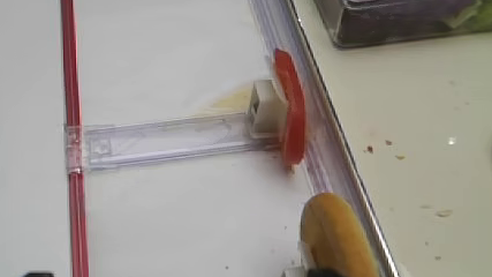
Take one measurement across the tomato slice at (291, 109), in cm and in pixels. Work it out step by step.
Real size ≈ 7.9 cm
Edge pixels: (287, 52), (296, 164)
Apparent size = √((296 − 287)² + (164 − 52)²) = 112 px
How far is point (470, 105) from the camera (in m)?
0.422
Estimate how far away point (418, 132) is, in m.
0.409
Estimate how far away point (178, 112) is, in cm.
42.4
